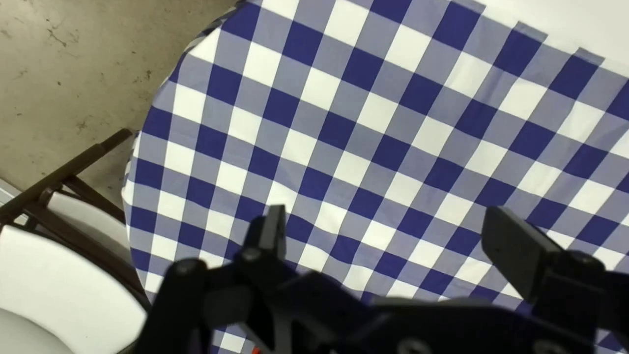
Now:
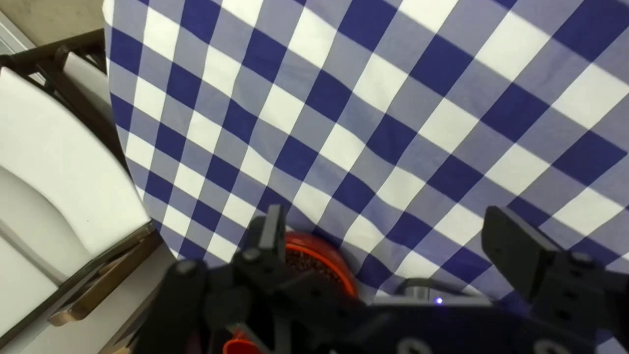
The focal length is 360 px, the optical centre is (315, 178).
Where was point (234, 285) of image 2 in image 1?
on the gripper
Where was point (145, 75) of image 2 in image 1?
[161, 233]
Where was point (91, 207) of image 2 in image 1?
[89, 325]
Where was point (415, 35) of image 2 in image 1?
[350, 189]
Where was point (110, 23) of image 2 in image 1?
[131, 203]
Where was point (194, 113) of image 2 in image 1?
[203, 252]
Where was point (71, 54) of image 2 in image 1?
[54, 193]
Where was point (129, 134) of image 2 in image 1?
[149, 274]
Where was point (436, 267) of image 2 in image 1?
hidden
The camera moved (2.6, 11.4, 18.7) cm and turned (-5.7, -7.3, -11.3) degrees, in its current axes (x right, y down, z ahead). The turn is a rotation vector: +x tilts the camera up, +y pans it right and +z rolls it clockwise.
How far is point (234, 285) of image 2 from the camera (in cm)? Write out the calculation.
In image 1: it moves with the camera, so can't triangulate
Depth by eye ~ 11.2 cm
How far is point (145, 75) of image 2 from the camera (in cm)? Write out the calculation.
In image 1: (161, 233)
Lens distortion: small
Without the rotation = (161, 233) rotated by (5.7, 7.3, 11.3) degrees = (209, 170)
Parallax in y = 170 - 75 = 95 px
Pixels from centre = 170 - 178 = -8 px
Depth = (focal length * move down - pixels from centre * move ahead) / parallax = (360 * 11.4 - (-8) * 18.7) / 95 = (4104 - (-149.6)) / 95 = 4253.6 / 95 = 44.8 cm
